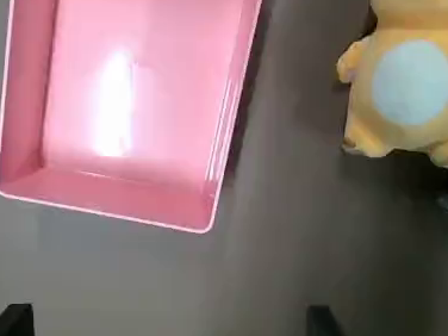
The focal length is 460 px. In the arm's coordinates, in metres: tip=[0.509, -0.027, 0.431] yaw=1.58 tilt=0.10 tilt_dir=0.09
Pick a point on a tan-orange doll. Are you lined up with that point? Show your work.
Tan-orange doll: at (424, 75)
Spot straight below the gripper: (193, 124)
Offset right in the image ≈ 0.227 m
Offset up in the image ≈ 0.063 m
Image right, in the arm's axes = (cos(yaw), sin(yaw)) = (cos(1.58), sin(1.58)) = (-0.009, 1.000)
Image up, in the arm's axes = (-sin(yaw), cos(yaw)) = (-1.000, -0.009)
Move = offset right * image right + offset up * image up = 0.227 * (-0.009, 1.000) + 0.063 * (-1.000, -0.009) = (-0.065, 0.226) m
Target = tip + move = (0.509, -0.027) + (-0.065, 0.226) = (0.444, 0.199) m
Length of the move = sqrt((-0.065)^2 + 0.226^2) = 0.235 m
Lined up (within 0.02 m)? 0.235 >= 0.02, so no
